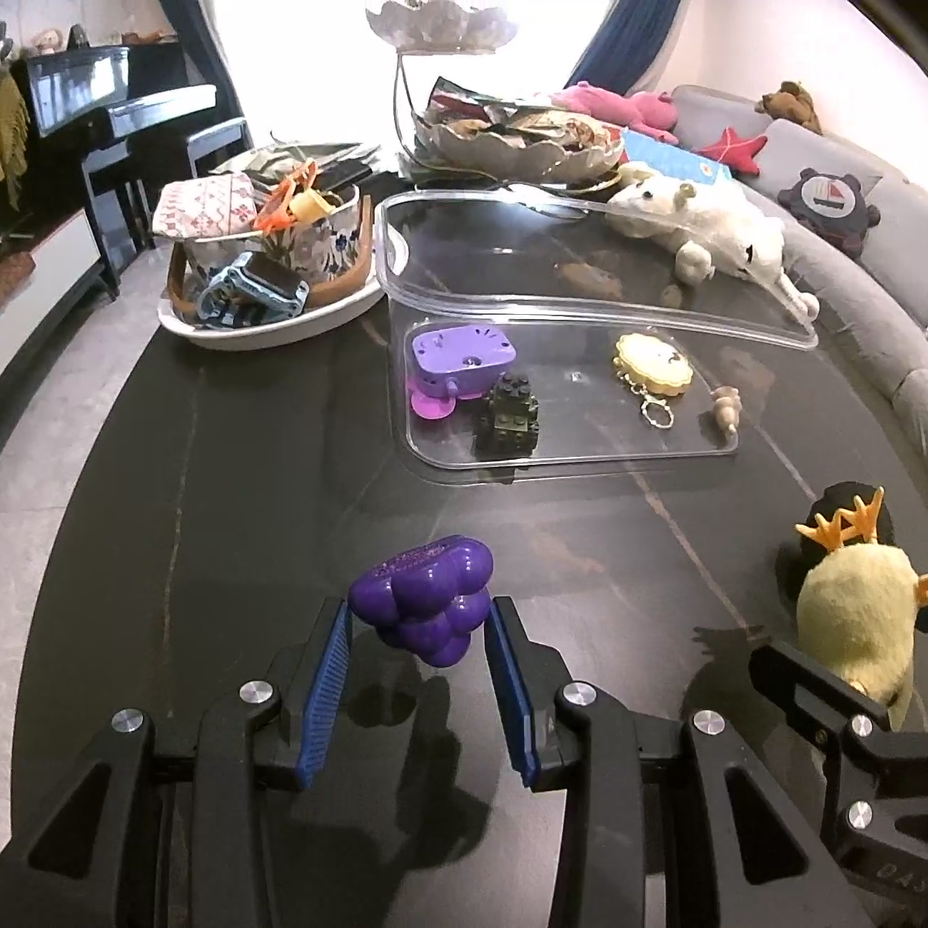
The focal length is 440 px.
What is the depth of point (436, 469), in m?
0.22
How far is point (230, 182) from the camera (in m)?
0.26
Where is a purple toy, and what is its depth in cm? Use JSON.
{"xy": [457, 362], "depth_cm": 21.9}
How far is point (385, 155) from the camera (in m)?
0.53
